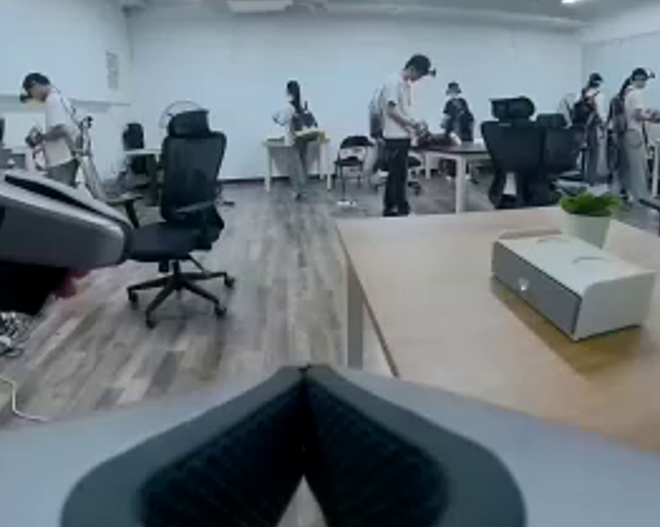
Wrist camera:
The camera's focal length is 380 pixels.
Q1. I'm trying to figure out how much farther back pixel [79, 89] is than the box at [573, 278]. Any idea?
A1. 316 cm

Q2. How much distance lies between the box at [573, 278] and pixel [79, 89], point to point?
A2. 505 cm

Q3. Can you estimate how far pixel [165, 447] is from pixel [99, 392]?
A3. 183 cm

Q4. is pixel [152, 364] behind pixel [238, 306] depth-wise
A4. nope

Q5. Length of the straight line joining pixel [238, 306] and pixel [152, 364]?
A5. 67 cm

Q6. From this vantage point, how far off is pixel [23, 21]?
A6. 252 cm

Q7. How far is pixel [255, 11] from where the picture was taken?
A7. 474 cm

Q8. As seen in the photo, which lies farther from the camera: pixel [99, 392] or pixel [165, 447]?
A8. pixel [99, 392]

